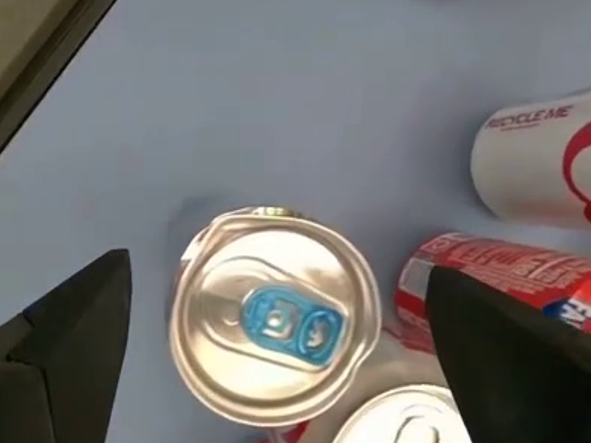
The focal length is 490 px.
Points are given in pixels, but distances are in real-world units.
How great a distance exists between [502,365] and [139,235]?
0.594ft

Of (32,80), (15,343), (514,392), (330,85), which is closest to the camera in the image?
(15,343)

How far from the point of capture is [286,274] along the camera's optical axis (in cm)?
12.0

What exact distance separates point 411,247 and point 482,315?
17.8 cm

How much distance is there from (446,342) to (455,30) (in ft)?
0.696

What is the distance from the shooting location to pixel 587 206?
0.206m

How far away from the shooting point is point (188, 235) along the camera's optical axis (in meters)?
0.236

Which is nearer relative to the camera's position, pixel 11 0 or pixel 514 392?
pixel 514 392

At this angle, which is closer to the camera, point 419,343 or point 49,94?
point 49,94

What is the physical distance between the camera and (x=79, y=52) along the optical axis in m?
0.215

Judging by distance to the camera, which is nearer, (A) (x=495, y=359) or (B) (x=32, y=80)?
(A) (x=495, y=359)

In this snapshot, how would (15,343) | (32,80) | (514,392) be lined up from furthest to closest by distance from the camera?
(32,80)
(514,392)
(15,343)

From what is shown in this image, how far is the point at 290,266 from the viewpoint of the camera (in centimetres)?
12.0

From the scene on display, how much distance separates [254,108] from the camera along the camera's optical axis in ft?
0.787

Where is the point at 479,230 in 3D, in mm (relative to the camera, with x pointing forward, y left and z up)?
(277, -99, -5)

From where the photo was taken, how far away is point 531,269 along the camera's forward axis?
0.196 meters

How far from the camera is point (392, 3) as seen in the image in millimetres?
254

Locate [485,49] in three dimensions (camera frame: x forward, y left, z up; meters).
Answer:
(0.269, -0.102, 0.093)

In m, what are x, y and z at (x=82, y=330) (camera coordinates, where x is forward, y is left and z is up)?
(0.068, 0.031, -0.016)

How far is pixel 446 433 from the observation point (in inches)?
5.65

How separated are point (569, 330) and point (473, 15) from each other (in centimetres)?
22.7

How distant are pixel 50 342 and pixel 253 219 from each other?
63 mm

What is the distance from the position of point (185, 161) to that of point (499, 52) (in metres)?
0.179
